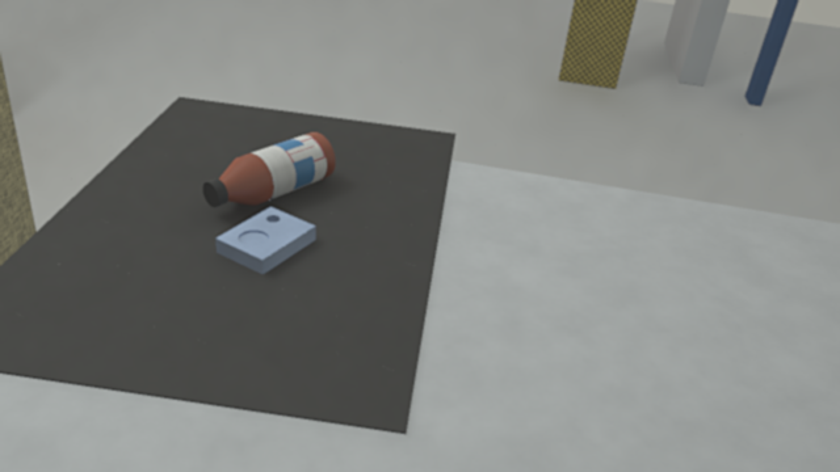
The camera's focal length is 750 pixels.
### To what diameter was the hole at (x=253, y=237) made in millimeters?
32

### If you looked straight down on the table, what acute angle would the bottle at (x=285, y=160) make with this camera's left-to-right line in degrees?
49

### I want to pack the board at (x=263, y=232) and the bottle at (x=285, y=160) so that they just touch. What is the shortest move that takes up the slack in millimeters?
20

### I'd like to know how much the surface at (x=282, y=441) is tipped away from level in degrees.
0

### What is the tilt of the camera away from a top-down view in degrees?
58

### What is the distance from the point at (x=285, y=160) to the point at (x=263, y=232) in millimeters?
112

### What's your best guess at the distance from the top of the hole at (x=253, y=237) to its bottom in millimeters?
3

